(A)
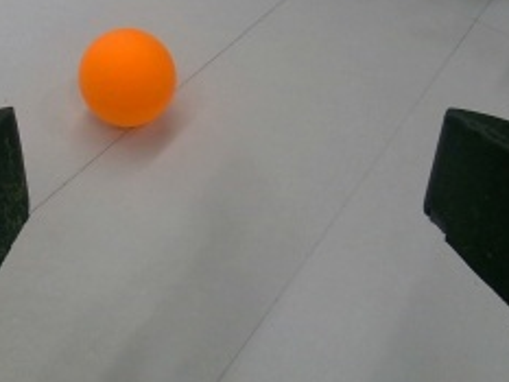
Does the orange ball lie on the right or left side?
Left

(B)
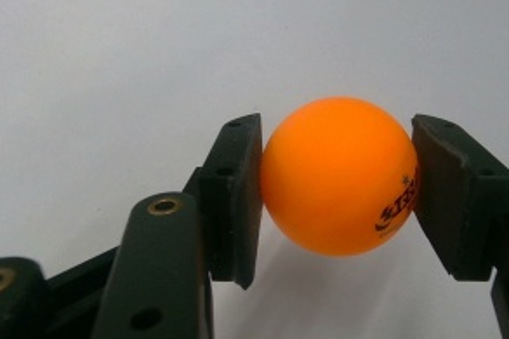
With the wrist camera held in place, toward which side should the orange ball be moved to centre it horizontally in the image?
Left

